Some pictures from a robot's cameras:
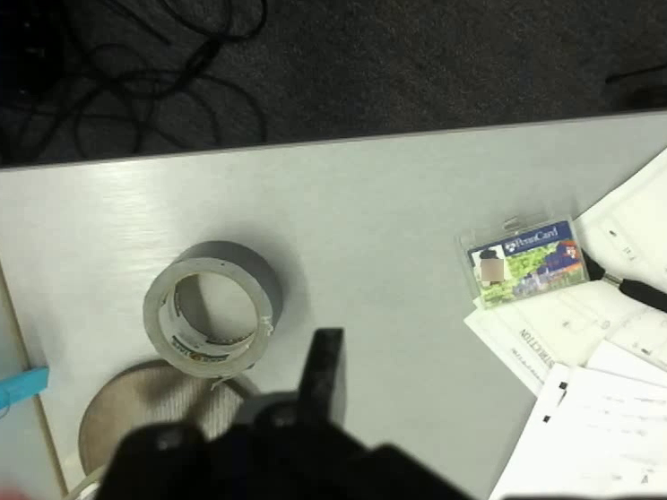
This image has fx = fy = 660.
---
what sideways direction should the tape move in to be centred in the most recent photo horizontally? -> Right
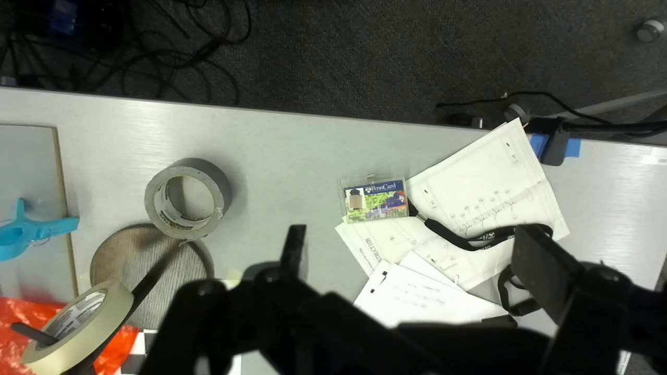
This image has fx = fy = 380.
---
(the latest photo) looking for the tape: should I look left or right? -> Left
